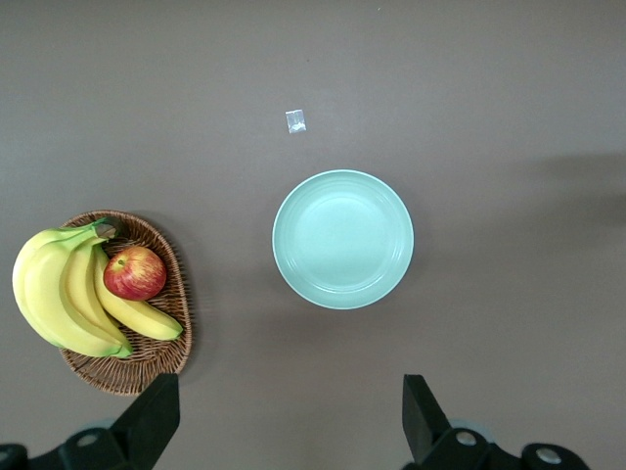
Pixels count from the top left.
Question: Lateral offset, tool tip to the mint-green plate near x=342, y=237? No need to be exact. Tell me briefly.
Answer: Roughly 48 millimetres right for the mint-green plate near x=342, y=237.

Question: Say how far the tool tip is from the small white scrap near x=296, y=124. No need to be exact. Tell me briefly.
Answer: I'd put it at 431 millimetres.

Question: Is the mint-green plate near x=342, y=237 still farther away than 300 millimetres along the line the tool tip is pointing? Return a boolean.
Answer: True

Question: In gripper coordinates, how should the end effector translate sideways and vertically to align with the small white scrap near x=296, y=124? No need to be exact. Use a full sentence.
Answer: It's 17 millimetres left and 190 millimetres up in the gripper's frame.

